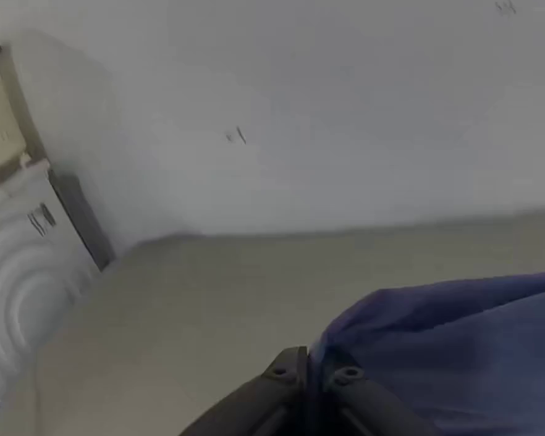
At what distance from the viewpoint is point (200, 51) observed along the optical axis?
2.404 ft

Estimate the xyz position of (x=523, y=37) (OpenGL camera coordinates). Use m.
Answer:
(0.489, 0.361, -0.512)

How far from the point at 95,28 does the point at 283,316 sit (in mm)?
845

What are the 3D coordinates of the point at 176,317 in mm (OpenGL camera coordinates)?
(-202, -205, -699)

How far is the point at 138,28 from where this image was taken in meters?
0.738

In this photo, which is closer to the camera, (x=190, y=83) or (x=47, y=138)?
(x=190, y=83)

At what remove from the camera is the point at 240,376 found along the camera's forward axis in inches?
20.88

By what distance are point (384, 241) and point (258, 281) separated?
11.33 inches

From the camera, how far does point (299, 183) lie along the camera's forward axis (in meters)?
0.843

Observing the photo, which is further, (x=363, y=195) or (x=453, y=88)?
(x=363, y=195)

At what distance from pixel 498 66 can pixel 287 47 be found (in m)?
0.444

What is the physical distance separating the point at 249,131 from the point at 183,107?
0.179m

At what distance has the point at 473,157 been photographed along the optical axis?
678mm

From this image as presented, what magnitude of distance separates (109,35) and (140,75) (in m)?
0.146

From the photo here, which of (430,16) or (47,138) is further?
(47,138)

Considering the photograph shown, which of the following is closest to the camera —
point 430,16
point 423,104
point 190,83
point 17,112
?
point 430,16

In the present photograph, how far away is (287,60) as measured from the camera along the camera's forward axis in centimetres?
69.2

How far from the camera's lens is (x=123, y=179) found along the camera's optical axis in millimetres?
1009

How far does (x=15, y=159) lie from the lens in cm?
92.9

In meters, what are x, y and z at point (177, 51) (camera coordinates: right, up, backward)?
(-0.232, 0.385, -0.747)

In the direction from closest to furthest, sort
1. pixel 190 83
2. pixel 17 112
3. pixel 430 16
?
pixel 430 16
pixel 190 83
pixel 17 112

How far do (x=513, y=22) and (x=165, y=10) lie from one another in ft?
2.467

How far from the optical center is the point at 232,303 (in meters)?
0.698
